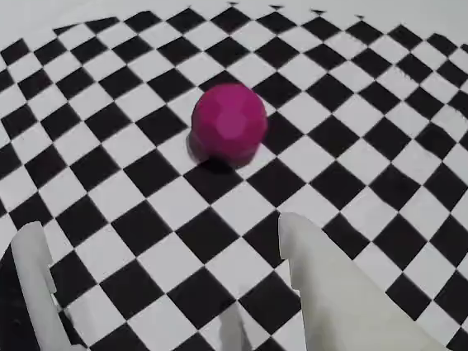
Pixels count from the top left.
The ball is roughly 3.3 cm across.
In this image, the depth of the ball is roughly 18.8 cm.
